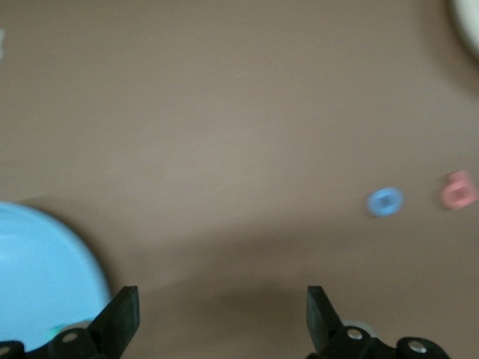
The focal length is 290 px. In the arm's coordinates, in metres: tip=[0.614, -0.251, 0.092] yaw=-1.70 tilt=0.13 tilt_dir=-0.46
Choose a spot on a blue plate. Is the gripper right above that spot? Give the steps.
Blue plate: pixel (54, 284)
Going straight down, the gripper lands at: (226, 254)
Offset right in the image ≈ -0.151 m
Offset up in the image ≈ -0.020 m
Image right, in the arm's axes = (cos(yaw), sin(yaw)) = (cos(-1.70), sin(-1.70)) = (-0.129, -0.992)
Image up, in the arm's axes = (-sin(yaw), cos(yaw)) = (0.992, -0.129)
Move = offset right × image right + offset up × image up = -0.151 × (-0.129, -0.992) + (-0.020) × (0.992, -0.129) = (0.000, 0.152) m
Goal = tip + move = (0.614, -0.251) + (0.000, 0.152) = (0.614, -0.099) m
Distance to move = √(0.000² + 0.152²) = 0.152 m
Lined up (within 0.02 m)? 0.152 ≥ 0.02, so no
